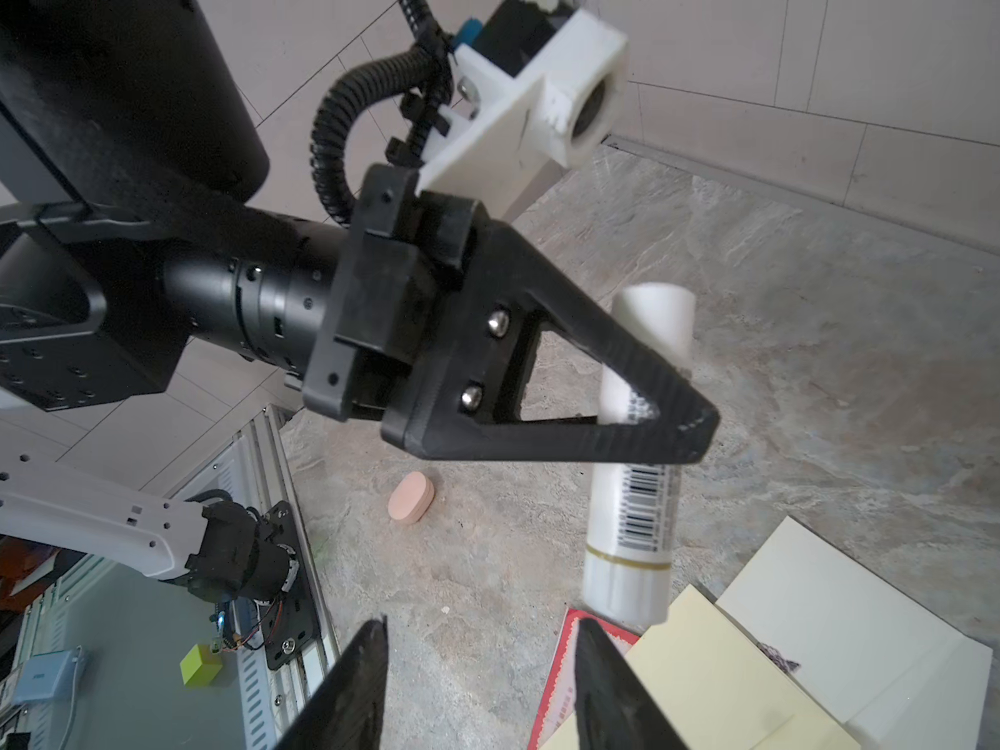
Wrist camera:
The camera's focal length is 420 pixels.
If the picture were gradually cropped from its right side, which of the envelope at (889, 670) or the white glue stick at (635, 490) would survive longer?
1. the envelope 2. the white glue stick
2
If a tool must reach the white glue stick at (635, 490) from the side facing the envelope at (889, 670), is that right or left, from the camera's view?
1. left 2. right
2
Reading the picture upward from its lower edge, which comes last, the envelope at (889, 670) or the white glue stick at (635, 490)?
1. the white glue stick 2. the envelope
1
